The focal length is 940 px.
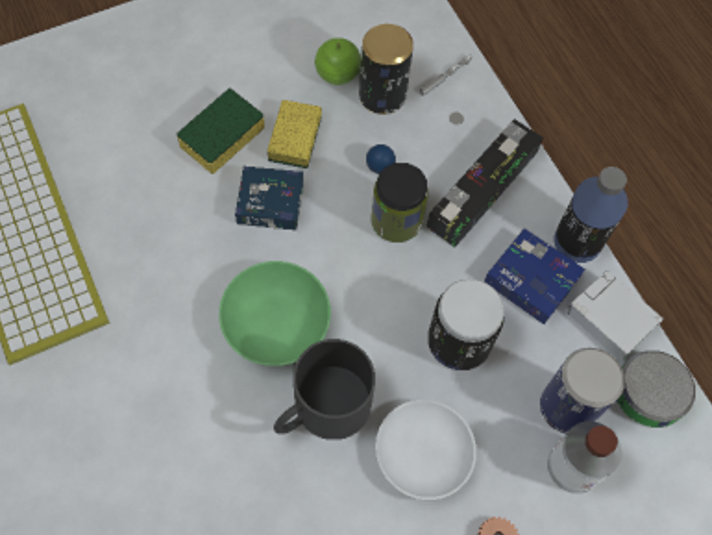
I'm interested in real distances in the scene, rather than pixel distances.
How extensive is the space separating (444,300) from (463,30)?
48.6 cm

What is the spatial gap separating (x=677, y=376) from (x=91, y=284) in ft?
2.338

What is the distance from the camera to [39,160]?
48.63 inches

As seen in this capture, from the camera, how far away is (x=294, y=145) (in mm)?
1241

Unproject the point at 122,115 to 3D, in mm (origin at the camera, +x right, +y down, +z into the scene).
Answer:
(-325, -212, 1285)

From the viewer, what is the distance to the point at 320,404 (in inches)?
44.18

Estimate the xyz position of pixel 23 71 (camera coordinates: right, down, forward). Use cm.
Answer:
(-47.8, -28.2, 131.1)

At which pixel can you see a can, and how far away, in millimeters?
(385, 67), 1197 millimeters

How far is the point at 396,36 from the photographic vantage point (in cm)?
120.5

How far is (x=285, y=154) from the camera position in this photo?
4.057 feet

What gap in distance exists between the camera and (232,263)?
1.198m

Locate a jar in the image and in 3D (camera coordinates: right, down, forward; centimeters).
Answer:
(398,202), at (5.1, -7.8, 112.8)

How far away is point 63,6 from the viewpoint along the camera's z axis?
218.7 centimetres

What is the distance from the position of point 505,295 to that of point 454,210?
124 millimetres

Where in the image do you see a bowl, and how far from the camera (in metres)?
(274, 313), 1.167 metres

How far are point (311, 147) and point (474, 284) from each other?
1.036ft

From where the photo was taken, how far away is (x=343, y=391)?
3.706ft
